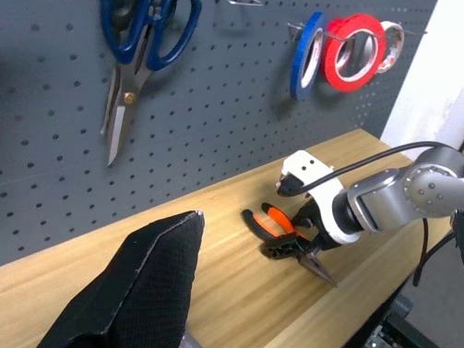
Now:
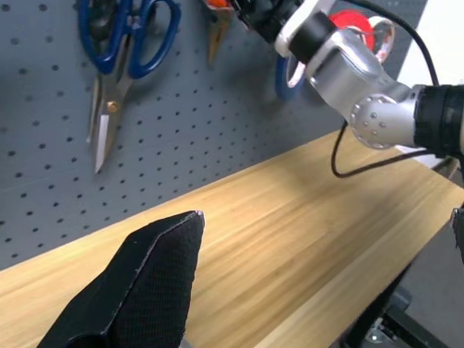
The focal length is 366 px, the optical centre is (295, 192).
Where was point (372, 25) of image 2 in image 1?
[383, 28]
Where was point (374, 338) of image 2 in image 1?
[374, 345]
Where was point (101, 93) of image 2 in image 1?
[118, 84]
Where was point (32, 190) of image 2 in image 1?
[43, 182]
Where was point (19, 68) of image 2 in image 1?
[38, 56]
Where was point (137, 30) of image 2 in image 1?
[158, 21]
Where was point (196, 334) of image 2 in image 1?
[205, 332]
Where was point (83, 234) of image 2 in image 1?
[90, 228]
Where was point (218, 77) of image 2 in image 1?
[231, 74]
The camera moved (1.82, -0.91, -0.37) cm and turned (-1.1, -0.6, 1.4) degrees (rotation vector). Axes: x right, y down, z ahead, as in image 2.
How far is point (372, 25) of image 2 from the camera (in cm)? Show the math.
Match in image 1: (383, 28)
Lens distortion: small
Corrected for the turn = (383, 28) rotated by (1.1, 0.6, -1.4) degrees = (384, 17)
Disparity in x = 384 - 372 = 12 px
Pixels from centre = 384 - 295 = 89 px
Depth = (focal length * move right - pixels from centre * move ahead) / disparity = (366 * 1.82 - 89 * (-0.37)) / 12 = (666.12 - (-32.93)) / 12 = 699.05 / 12 = 58.3 cm
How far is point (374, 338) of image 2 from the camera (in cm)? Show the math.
Match in image 1: (374, 345)
Lens distortion: small
Corrected for the turn = (374, 345) rotated by (1.1, 0.6, -1.4) degrees = (381, 335)
Disparity in x = 381 - 374 = 7 px, too small to triangulate
Estimated depth ~ 109.4 cm
